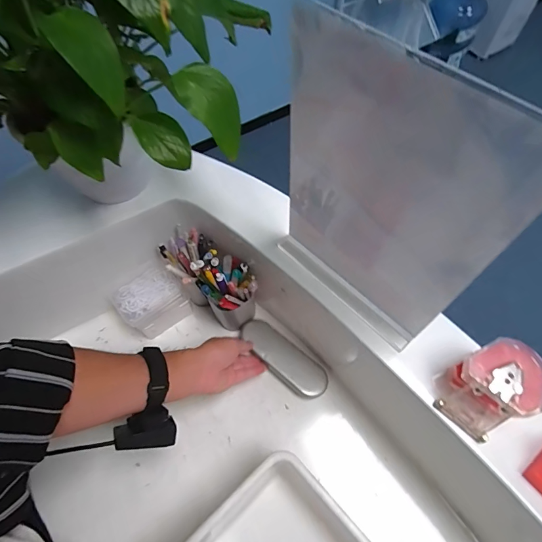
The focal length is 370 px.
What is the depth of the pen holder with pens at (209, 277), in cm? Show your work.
Opposite edges: (173, 233), (254, 315)
Real span ≈ 19.5 cm
Span in the image = √((254 - 173)² + (315 - 233)²) = 115 px
Distance = focal length · real span / span in the image = 370 · 19.5 / 115 = 62.7 cm
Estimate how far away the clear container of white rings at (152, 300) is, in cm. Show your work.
Opposite edges: (123, 322), (176, 279)
Real span ≈ 11.9 cm
Span in the image = √((176 - 123)² + (322 - 279)²) = 68 px
Distance = focal length · real span / span in the image = 370 · 11.9 / 68 = 64.8 cm
